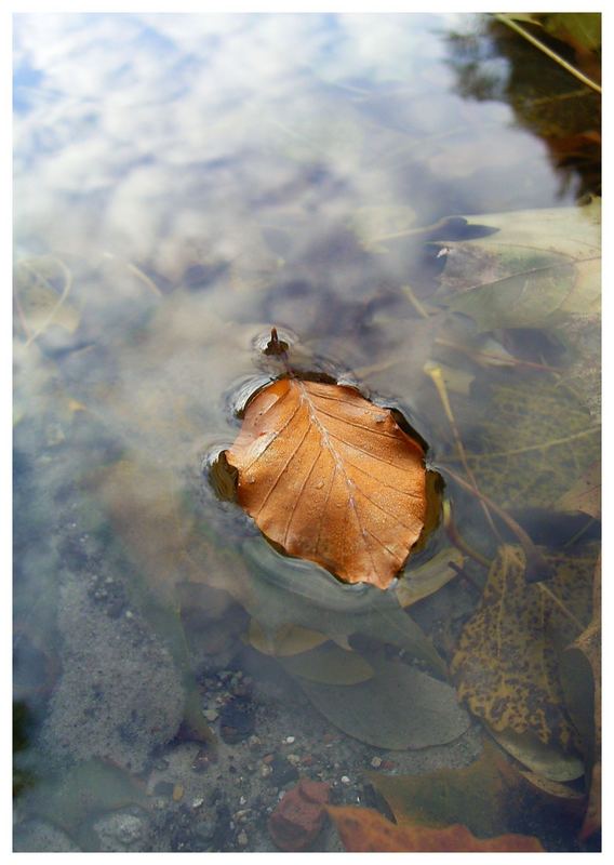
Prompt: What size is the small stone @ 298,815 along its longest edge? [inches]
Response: 0.8 in

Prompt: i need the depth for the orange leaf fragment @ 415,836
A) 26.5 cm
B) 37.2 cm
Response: A)

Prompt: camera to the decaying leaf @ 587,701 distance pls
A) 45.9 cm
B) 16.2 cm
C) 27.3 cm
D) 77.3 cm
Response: C)

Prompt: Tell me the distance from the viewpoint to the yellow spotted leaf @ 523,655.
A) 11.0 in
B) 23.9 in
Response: A)

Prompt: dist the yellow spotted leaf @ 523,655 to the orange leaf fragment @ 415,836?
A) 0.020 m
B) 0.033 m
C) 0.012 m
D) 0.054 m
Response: D)

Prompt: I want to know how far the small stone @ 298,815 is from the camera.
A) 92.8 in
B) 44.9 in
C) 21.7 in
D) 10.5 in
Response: D)

